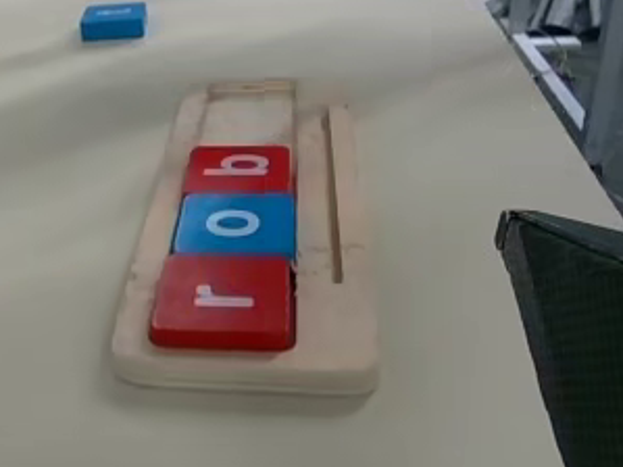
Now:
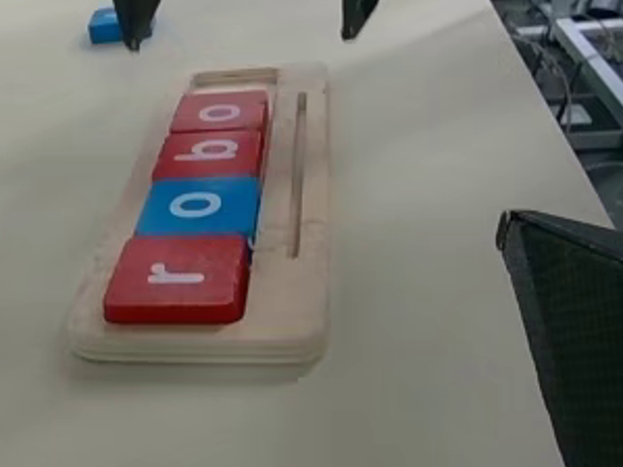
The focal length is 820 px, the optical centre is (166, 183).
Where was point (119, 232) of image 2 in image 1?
[153, 248]
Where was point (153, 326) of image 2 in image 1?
[201, 350]
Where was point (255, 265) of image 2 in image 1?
[300, 290]
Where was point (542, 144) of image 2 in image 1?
[565, 173]
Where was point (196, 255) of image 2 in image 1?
[242, 277]
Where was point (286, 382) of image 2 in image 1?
[340, 413]
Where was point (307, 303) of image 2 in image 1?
[358, 331]
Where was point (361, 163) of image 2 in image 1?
[387, 184]
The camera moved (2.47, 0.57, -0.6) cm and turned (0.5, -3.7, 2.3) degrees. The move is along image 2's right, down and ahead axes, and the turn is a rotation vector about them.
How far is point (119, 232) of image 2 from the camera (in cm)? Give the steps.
Same point in image 1: (153, 248)
Lens distortion: small
With the camera's turn undone = (153, 248) rotated by (-0.5, 3.7, -2.3) degrees = (209, 255)
Shift in x = 209 - 119 = 90 px
Pixels from centre = 209 - 166 = 43 px
Depth = (focal length * move right - pixels from centre * move ahead) / shift = (820 * 2.47 - 43 * (-0.6)) / 90 = (2025.4 - (-25.8)) / 90 = 2051.2 / 90 = 22.8 cm
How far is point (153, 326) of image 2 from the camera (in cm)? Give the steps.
Same point in image 1: (201, 350)
Lens distortion: small
With the camera's turn undone = (201, 350) rotated by (-0.5, 3.7, -2.3) degrees = (261, 356)
Shift in x = 261 - 153 = 108 px
Pixels from centre = 261 - 166 = 95 px
Depth = (focal length * move right - pixels from centre * move ahead) / shift = (820 * 2.47 - 95 * (-0.6)) / 108 = (2025.4 - (-57)) / 108 = 2082.4 / 108 = 19.3 cm
